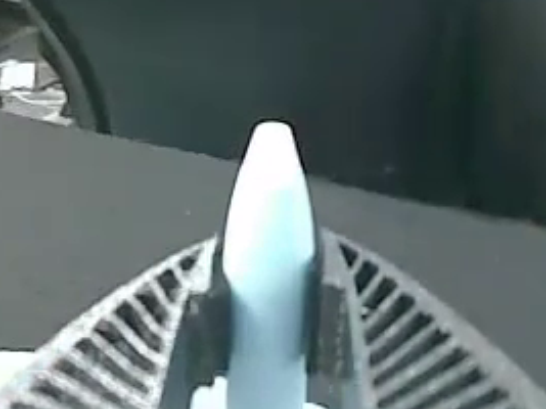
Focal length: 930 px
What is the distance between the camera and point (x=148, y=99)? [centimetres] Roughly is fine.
Looks like 79cm.
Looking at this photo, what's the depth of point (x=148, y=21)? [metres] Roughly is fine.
Depth: 0.72m.
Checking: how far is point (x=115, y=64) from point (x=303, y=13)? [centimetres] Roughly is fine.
Around 19cm.
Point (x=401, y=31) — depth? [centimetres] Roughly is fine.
I'd say 67cm.
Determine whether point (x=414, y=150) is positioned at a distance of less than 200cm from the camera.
yes
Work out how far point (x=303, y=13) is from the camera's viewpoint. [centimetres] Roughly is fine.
66cm from the camera.
